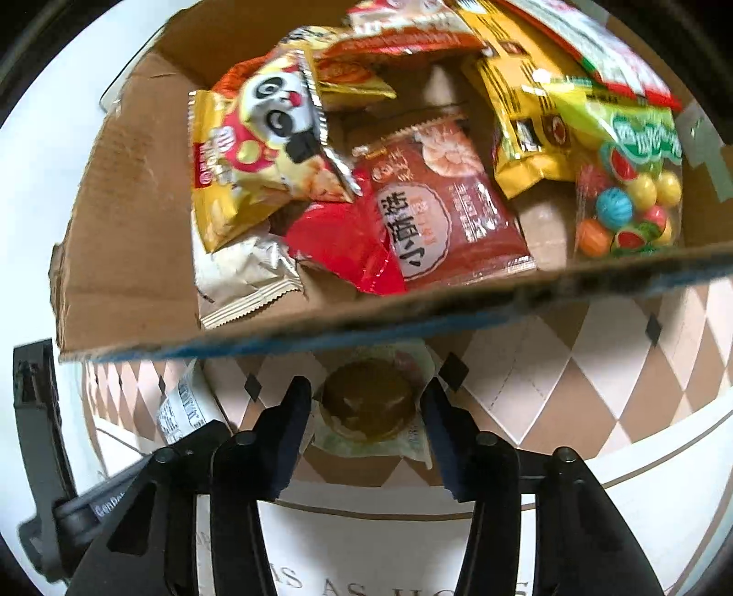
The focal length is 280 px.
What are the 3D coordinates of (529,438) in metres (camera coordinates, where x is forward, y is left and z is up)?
(0.113, -0.083, -0.065)

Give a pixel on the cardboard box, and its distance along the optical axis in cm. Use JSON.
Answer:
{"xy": [137, 257], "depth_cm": 13.1}

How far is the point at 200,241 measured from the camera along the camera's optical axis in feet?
0.43

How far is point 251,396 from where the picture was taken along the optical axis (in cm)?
17.3

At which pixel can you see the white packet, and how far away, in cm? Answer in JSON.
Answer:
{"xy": [178, 408], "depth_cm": 17.3}

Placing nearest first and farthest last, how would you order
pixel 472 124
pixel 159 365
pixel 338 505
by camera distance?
pixel 472 124
pixel 338 505
pixel 159 365

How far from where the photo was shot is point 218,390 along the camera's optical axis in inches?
7.19

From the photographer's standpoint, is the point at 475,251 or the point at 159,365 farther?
the point at 159,365

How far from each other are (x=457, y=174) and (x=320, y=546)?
0.24 metres

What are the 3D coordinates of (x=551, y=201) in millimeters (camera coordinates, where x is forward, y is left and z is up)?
(107, -90, 51)

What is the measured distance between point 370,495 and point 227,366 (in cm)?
12.8

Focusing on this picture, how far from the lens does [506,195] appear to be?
0.354ft

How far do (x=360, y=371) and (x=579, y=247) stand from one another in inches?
4.85

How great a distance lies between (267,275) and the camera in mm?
128

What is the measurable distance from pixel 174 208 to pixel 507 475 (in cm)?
22.8

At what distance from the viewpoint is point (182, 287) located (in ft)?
0.53

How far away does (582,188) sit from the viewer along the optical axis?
88 millimetres

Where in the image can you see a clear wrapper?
[369, 406]

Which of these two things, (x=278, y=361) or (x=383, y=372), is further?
(x=278, y=361)

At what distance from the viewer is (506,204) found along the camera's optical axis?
11.3 cm
